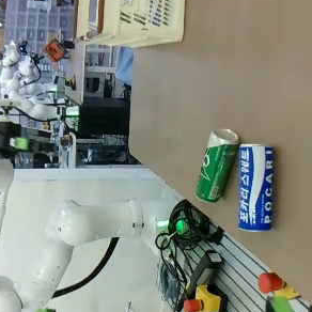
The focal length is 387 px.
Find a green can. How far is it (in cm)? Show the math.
Location: (218, 166)
Endpoints: (206, 201), (227, 130)
Size in the image = sqrt((227 - 206)**2 + (201 - 130)**2) = 74 px
Actual size ~ 13.9 cm
Depth = focal length * actual size / size in the image = 387 * 13.9 / 74 = 72.7 cm
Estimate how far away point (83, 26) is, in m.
1.080
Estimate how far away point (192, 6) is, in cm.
80.8
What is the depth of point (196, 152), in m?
0.840
